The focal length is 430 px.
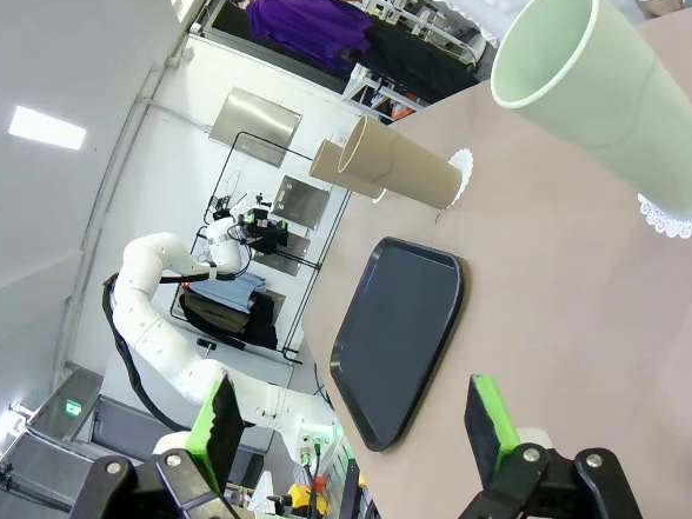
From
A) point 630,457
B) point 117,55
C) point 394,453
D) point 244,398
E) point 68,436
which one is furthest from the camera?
point 68,436

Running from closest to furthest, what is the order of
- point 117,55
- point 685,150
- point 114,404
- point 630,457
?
point 685,150
point 630,457
point 117,55
point 114,404

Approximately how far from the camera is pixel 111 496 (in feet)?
0.250

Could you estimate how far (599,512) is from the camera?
0.229 ft

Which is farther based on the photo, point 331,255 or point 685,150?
point 331,255

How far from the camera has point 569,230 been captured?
1.106ft

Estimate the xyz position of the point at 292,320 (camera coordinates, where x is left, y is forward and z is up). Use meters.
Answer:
(0.556, 4.387, -0.635)

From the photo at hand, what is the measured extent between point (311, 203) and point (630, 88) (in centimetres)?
420.9

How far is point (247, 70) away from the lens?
4.064 m

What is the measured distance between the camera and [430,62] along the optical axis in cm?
223.1

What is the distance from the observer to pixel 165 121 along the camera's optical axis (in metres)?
3.918

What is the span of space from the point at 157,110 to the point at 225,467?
4.509 metres

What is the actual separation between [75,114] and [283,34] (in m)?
1.688

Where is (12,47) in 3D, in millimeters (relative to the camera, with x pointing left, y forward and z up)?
(1754, 1548, 1127)

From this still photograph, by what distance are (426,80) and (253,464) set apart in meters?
4.208

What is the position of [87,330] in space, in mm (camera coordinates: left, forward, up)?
(2722, 3899, -731)

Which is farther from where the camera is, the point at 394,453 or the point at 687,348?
the point at 394,453

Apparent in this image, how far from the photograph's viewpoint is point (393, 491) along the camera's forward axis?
43.3 cm

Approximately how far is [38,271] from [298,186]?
8.497 feet

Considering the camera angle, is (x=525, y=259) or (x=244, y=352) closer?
(x=525, y=259)

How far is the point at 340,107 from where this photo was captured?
14.087ft

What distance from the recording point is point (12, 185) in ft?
6.847

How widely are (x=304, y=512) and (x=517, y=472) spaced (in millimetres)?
970
